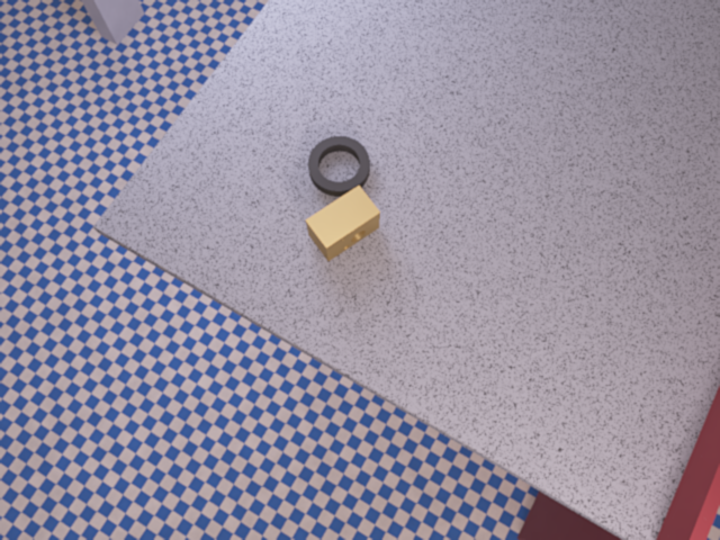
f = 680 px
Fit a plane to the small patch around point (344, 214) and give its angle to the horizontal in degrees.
0

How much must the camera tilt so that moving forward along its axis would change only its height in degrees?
20

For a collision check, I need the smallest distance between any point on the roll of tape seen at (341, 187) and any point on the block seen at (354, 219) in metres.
0.020

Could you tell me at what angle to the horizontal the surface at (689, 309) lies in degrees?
0

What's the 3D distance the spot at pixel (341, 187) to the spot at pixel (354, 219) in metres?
0.097

